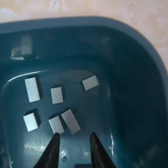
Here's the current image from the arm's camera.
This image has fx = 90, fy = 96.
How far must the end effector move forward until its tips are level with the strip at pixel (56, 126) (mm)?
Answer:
The approach depth from the fingertips to the strip at pixel (56, 126) is about 18 millimeters.
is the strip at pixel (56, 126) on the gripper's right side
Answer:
no
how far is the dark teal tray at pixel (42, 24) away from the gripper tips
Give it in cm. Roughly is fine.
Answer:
From the end effector fingertips to the dark teal tray at pixel (42, 24) it is 9 centimeters.
